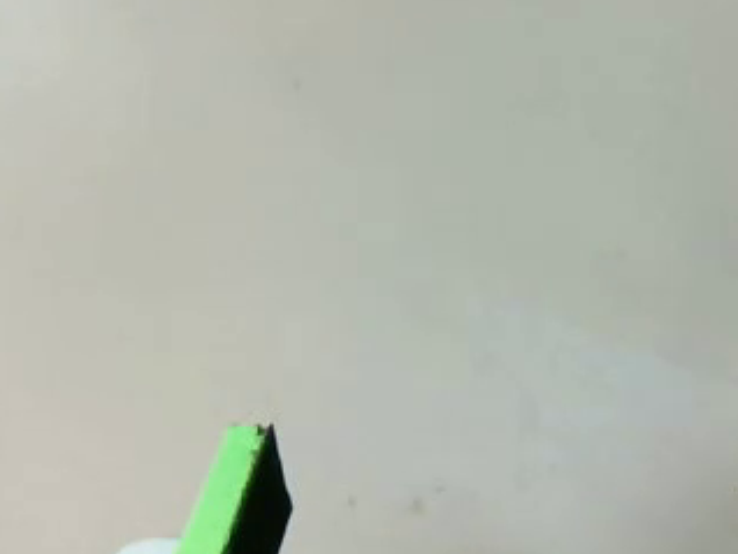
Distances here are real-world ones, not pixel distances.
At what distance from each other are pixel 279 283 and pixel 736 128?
0.20 m

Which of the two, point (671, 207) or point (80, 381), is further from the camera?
point (80, 381)

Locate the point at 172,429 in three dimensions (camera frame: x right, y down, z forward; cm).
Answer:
(-8.4, 6.6, 35.3)

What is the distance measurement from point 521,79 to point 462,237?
7.4cm

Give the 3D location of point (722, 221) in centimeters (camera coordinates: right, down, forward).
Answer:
(13.6, -2.1, 30.6)

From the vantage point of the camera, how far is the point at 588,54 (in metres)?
0.34

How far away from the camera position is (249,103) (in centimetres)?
38.8

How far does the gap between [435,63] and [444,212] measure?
71 millimetres

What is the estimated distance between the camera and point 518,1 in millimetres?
361

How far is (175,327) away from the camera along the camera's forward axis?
1.202 ft

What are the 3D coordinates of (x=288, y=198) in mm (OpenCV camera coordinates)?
(-35, -34, 367)

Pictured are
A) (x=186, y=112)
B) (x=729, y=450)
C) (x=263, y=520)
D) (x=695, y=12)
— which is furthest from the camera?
(x=186, y=112)

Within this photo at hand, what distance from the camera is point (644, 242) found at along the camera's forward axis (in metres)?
0.31

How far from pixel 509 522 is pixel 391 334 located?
0.285 ft

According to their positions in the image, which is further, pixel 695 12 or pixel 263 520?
pixel 695 12

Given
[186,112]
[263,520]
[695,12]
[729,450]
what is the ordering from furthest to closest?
1. [186,112]
2. [695,12]
3. [729,450]
4. [263,520]

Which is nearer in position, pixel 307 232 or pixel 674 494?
pixel 674 494

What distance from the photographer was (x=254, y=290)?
1.179 feet

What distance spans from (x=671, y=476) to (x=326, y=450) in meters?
0.13

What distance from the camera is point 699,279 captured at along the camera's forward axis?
0.30 m

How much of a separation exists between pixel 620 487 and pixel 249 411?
151 millimetres

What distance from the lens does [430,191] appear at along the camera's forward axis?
34.7 cm

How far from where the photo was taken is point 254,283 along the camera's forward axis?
0.36 meters
